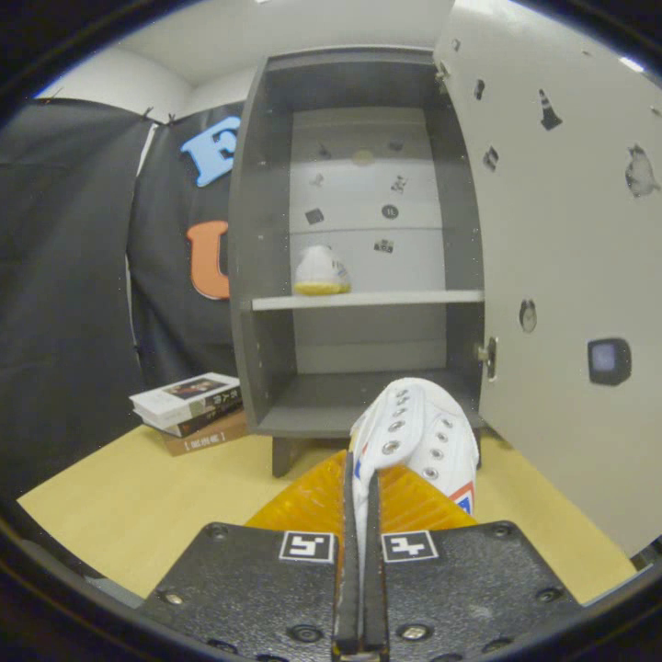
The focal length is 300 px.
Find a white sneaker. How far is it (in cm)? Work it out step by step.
Position in the image: (323, 277)
Edges: (295, 271), (344, 268)
Apparent size = √((344 - 295)² + (271 - 268)²) = 49 px
Actual size ≈ 6.6 cm
Distance from the camera = focal length · actual size / apparent size = 300 · 6.6 / 49 = 40.4 cm
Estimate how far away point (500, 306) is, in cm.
32.2
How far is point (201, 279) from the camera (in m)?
0.846
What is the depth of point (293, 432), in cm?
35.8
